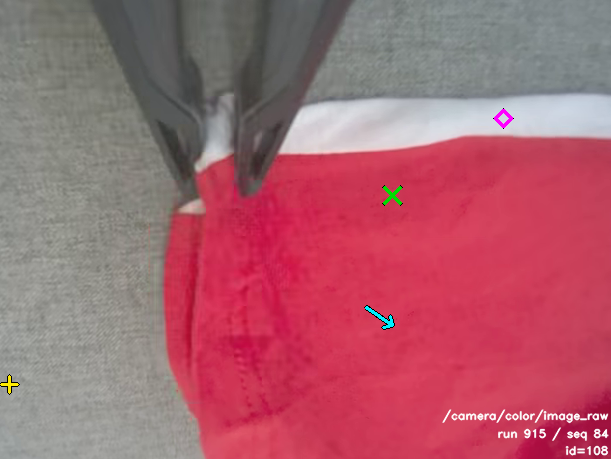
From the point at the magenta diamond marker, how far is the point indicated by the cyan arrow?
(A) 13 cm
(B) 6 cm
(B)
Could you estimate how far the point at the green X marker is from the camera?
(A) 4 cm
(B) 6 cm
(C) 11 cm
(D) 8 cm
(C)
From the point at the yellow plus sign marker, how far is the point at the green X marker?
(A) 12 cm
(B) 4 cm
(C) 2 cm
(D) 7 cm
(A)
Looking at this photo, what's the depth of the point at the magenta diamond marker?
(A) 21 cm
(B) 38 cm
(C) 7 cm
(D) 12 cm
(D)
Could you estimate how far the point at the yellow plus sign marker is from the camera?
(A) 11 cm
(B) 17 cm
(A)
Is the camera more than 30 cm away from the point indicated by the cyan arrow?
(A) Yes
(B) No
(B)
